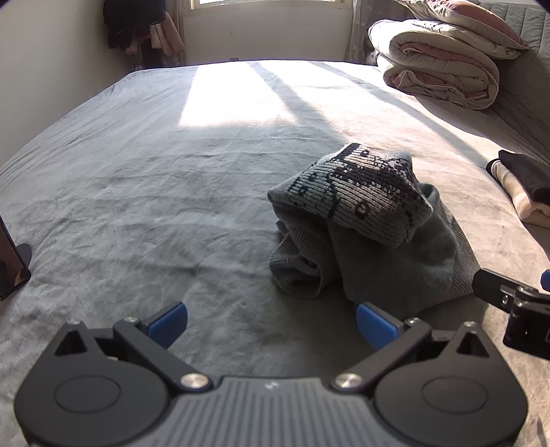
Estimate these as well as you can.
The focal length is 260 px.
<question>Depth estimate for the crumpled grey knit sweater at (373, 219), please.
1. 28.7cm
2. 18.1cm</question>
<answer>2</answer>
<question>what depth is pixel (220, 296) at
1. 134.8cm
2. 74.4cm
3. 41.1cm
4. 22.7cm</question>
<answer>4</answer>
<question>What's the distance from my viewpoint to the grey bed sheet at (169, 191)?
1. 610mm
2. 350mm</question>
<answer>2</answer>
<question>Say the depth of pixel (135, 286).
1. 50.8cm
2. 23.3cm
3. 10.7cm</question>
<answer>2</answer>
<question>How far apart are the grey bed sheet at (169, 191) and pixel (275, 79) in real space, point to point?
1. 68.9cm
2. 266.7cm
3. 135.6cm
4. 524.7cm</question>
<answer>1</answer>
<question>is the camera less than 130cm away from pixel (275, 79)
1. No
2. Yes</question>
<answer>2</answer>
